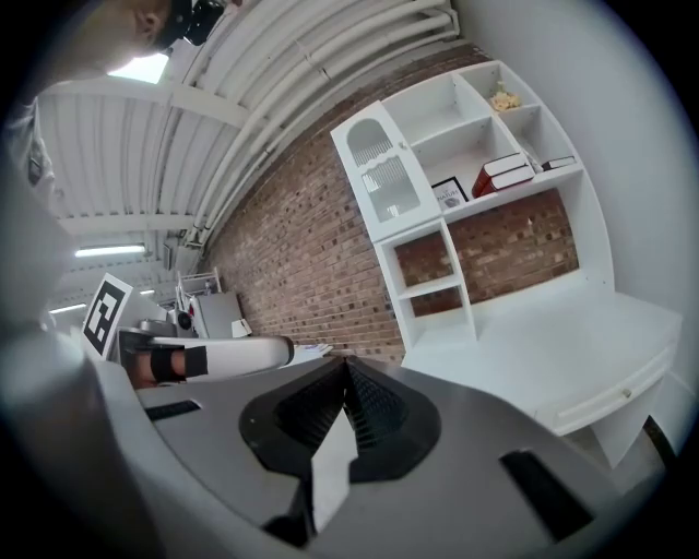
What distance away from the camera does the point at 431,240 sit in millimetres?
835

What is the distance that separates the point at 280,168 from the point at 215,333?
1.984 m

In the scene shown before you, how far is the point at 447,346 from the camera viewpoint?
1.911ft

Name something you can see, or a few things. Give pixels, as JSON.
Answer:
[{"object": "desktop", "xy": [567, 351]}]

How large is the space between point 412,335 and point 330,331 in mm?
746

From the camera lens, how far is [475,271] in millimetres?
745

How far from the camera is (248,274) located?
1.854m

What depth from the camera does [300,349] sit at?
3.914 ft

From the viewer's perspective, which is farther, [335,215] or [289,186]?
[289,186]

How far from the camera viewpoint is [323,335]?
52.57 inches

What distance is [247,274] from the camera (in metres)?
1.869

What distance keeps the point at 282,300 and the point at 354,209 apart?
43.36 inches

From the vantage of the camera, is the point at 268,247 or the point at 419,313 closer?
the point at 419,313

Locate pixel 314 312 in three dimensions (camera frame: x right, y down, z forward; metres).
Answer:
(-0.291, 0.293, 1.358)

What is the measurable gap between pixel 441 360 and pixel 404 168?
753 mm

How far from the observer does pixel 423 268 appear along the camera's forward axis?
880mm

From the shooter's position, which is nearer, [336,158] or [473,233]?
[473,233]

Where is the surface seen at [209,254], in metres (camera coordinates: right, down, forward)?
(-2.711, -0.454, 2.634)
